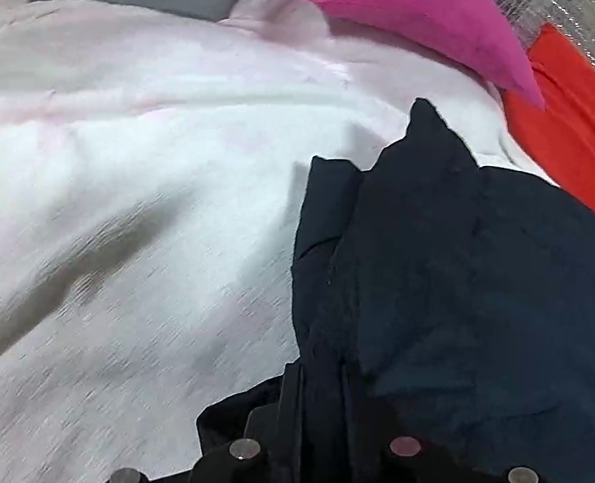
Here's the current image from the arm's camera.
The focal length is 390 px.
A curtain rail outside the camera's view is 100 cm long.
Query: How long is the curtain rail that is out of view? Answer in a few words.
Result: 100 cm long
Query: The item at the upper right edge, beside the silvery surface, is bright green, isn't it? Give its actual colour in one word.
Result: Red
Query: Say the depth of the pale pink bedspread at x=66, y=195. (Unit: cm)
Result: around 17.7 centimeters
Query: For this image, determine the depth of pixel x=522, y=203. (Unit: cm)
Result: around 23.6 centimeters
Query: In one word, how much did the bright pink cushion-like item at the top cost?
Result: Unknown
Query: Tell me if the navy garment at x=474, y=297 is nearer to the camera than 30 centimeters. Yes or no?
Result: yes
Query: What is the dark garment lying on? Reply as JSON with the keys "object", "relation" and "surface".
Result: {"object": "dark garment", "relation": "on", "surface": "whitish blanket"}
